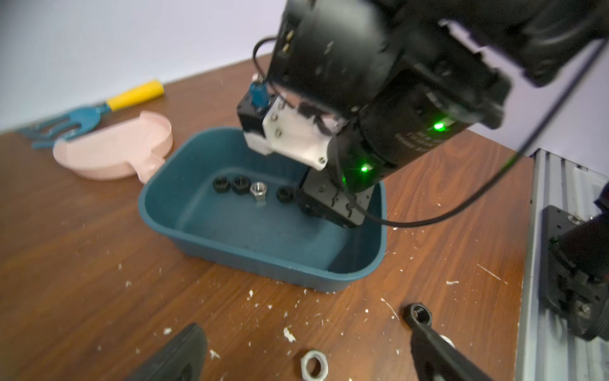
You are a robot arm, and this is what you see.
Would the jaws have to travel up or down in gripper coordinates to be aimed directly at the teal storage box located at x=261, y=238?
down

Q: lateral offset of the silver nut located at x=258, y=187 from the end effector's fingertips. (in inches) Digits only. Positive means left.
2.6

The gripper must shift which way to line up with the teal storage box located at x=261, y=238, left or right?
left

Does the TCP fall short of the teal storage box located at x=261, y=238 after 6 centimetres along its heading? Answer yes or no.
yes

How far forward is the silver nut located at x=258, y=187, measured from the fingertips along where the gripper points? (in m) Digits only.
0.220

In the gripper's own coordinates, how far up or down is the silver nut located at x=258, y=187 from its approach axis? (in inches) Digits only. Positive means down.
1.0

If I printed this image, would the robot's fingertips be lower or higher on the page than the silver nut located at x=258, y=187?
lower

